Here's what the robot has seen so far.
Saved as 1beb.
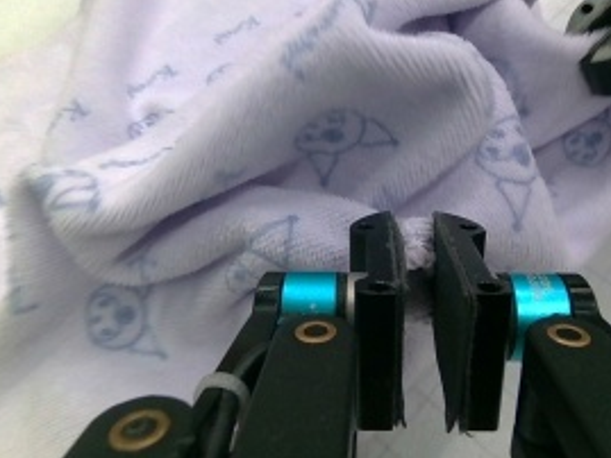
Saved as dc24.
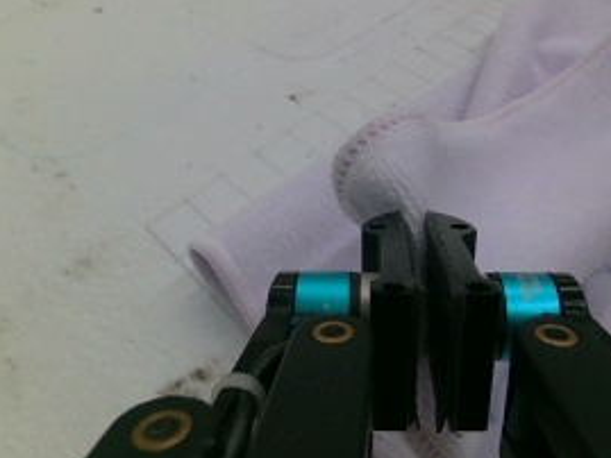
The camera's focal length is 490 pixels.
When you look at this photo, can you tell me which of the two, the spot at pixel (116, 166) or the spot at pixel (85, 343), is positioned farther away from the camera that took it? The spot at pixel (116, 166).
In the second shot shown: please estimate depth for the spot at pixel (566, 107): 18.1 centimeters.
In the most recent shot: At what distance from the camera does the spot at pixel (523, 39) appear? 24.4 centimeters.
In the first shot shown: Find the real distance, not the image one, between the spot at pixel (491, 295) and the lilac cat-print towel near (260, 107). 6.0 centimeters.
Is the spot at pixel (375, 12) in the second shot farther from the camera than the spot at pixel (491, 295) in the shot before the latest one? Yep.
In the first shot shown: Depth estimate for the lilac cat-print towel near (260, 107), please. 10.4 centimeters.
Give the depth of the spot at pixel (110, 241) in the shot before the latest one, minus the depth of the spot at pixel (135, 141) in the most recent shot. -12.7 centimeters.
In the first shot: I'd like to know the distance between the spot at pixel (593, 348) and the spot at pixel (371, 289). 3.4 centimeters.
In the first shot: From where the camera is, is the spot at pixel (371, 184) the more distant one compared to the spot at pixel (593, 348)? Yep.
